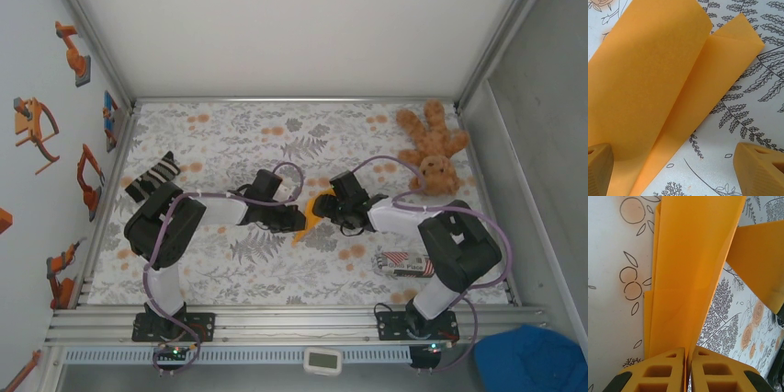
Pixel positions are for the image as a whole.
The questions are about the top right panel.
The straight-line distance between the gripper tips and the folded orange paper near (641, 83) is 4.0 cm.
